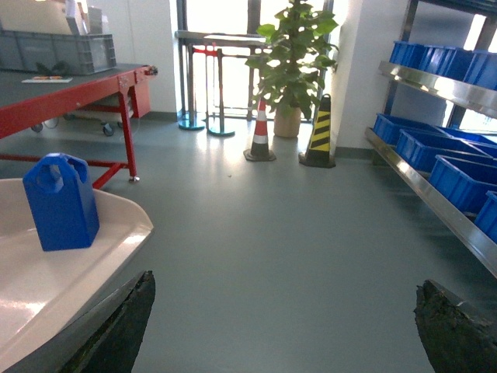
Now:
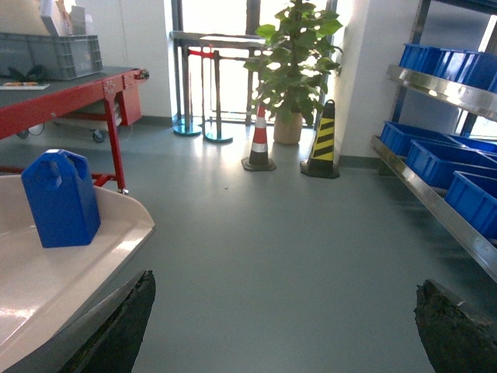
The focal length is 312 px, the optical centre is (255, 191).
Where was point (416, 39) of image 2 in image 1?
[405, 37]
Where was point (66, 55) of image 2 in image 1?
[86, 52]
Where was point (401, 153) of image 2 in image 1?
[391, 142]
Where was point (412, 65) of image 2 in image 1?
[401, 61]
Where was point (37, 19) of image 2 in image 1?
[61, 19]
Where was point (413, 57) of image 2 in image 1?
[401, 53]
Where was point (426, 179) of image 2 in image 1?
[413, 164]
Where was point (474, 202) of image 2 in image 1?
[452, 181]
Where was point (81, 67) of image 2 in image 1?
[98, 64]
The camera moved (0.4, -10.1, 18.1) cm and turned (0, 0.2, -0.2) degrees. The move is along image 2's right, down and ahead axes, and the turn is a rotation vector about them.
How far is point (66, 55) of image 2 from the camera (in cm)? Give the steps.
Match in image 1: (86, 52)
Lens distortion: small
Corrected for the turn = (86, 52) rotated by (0, -0.2, 0.2) degrees = (85, 51)
Parallax in x = 85 - 66 = 19 px
Pixels from centre = 85 - 255 = -170 px
Depth = (focal length × move right - pixels from centre × move ahead) / parallax = (312 × 0.4 - (-170) × 18.1) / 19 = (124.8 - (-3077)) / 19 = 3201.8 / 19 = 168.5 cm
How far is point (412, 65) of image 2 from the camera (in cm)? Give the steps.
Match in image 1: (401, 61)
Lens distortion: small
Corrected for the turn = (401, 61) rotated by (0, -0.2, 0.2) degrees = (400, 62)
Parallax in x = 400 - 412 = -12 px
Pixels from centre = 400 - 255 = 145 px
Depth = (focal length × move right - pixels from centre × move ahead) / parallax = (312 × 0.4 - 145 × 18.1) / (-12) = (124.8 - 2624.5) / (-12) = -2499.7 / (-12) = 208.3 cm
